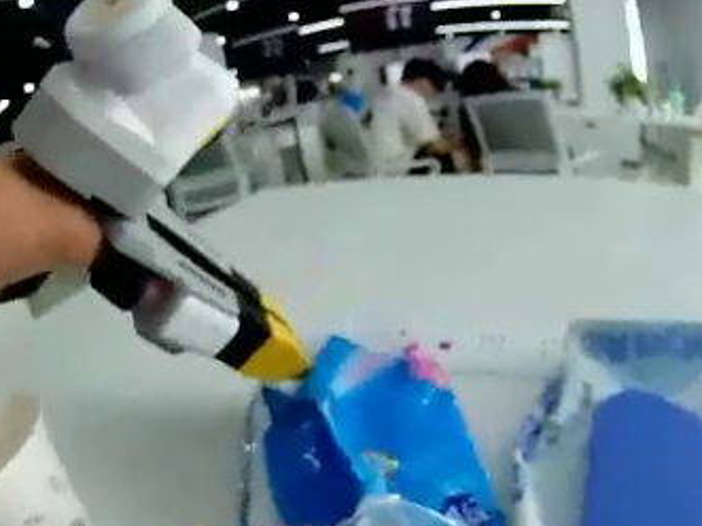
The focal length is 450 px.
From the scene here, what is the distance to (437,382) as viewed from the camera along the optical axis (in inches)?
8.54

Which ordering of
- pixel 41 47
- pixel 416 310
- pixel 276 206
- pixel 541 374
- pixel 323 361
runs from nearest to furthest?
1. pixel 323 361
2. pixel 541 374
3. pixel 416 310
4. pixel 276 206
5. pixel 41 47

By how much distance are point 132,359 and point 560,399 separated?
1.037 ft

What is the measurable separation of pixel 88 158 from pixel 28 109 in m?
0.03

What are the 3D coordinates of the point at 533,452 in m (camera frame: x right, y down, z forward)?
(0.083, 0.081, 0.175)

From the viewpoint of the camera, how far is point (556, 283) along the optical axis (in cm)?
34.8

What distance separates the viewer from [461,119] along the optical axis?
215.6 centimetres

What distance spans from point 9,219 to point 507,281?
13.69 inches

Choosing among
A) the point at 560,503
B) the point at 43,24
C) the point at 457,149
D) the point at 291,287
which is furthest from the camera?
the point at 43,24

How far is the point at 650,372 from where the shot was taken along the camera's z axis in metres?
0.20

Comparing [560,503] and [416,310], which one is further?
[416,310]

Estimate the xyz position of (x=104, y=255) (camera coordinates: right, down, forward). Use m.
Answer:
(-0.087, -0.006, 0.143)

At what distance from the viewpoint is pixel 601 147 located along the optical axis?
93.00 inches

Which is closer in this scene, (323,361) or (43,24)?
(323,361)

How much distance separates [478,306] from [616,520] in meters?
0.21

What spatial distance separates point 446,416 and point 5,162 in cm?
21.2

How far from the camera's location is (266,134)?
3487 millimetres

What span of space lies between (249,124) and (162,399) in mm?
3432

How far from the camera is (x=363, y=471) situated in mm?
160

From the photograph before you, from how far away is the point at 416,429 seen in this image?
0.615 feet

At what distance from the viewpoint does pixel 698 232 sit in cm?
43.2

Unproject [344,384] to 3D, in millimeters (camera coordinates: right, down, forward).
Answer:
(-3, 58, 208)

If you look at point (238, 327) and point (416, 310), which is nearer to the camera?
point (238, 327)
